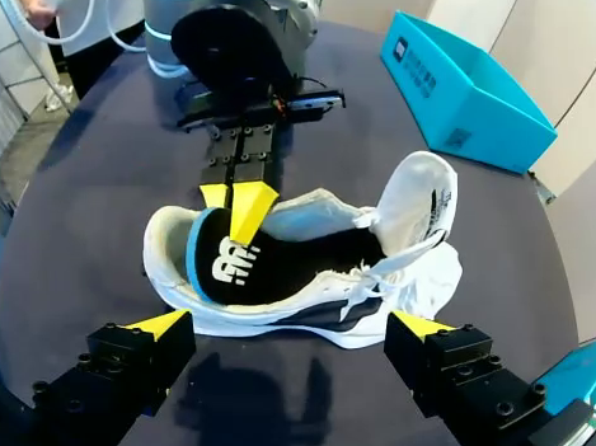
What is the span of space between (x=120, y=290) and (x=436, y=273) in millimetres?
306

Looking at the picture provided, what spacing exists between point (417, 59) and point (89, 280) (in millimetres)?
622

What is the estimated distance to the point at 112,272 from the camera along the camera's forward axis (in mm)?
226

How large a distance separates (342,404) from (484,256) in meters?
0.278

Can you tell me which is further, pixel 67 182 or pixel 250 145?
pixel 67 182

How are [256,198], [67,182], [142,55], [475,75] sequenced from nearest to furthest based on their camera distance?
[256,198], [67,182], [142,55], [475,75]

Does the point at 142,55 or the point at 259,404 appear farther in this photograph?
the point at 142,55

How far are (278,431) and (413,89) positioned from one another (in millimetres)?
565

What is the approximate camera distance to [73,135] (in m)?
0.303

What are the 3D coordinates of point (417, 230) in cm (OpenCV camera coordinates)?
(7.4, 0.5, 15.5)

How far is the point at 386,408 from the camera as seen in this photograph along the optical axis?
8.07 inches

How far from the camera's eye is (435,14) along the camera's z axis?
105.7 centimetres

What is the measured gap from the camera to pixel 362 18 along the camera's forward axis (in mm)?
1392

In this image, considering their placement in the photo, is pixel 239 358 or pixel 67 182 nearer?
pixel 239 358

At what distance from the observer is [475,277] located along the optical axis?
0.965 feet

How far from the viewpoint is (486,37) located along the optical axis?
1.201 meters

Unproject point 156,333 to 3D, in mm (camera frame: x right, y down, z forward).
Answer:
(-49, 39, 79)

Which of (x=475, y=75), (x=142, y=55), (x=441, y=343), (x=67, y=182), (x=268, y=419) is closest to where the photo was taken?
(x=441, y=343)

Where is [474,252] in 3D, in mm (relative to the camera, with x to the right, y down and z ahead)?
(246, 42, 314)

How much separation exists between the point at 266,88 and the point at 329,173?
17.8cm

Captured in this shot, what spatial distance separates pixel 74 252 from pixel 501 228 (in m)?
0.602

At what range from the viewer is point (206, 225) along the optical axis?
0.145 metres

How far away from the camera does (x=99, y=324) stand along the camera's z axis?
0.197m
